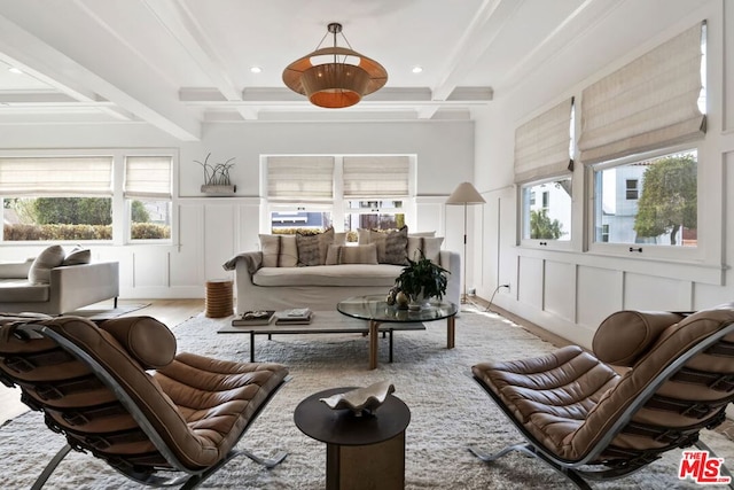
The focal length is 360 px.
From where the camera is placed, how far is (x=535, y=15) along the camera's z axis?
293cm

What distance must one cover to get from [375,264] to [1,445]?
3.27 metres

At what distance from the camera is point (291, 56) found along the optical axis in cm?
365

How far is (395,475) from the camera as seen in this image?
116 cm

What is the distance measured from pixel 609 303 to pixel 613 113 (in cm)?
144

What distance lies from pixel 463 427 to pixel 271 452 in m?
0.94

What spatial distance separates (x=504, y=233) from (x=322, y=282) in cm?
235

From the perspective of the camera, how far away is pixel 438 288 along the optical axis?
9.05 feet

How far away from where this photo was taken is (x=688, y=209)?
224 centimetres

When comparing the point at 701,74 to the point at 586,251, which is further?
the point at 586,251

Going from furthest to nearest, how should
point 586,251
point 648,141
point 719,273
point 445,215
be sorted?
point 445,215 > point 586,251 > point 648,141 > point 719,273

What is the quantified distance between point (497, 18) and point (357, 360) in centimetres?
282

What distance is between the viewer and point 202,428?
1.25 m

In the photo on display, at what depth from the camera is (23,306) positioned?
358 centimetres

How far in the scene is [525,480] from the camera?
1.46 m

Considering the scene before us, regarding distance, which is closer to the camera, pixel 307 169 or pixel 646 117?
pixel 646 117

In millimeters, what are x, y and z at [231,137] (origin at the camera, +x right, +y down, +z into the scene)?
(-1992, -1580, 5340)

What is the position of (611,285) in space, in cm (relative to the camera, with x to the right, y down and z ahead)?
(186, 31, 277)

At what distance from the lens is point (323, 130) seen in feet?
17.6

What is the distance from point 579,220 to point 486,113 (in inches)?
98.2

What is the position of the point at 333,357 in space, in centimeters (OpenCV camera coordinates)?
(-26, 88, 284)

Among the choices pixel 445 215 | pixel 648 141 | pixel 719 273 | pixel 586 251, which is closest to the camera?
pixel 719 273

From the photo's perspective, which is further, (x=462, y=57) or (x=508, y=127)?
(x=508, y=127)
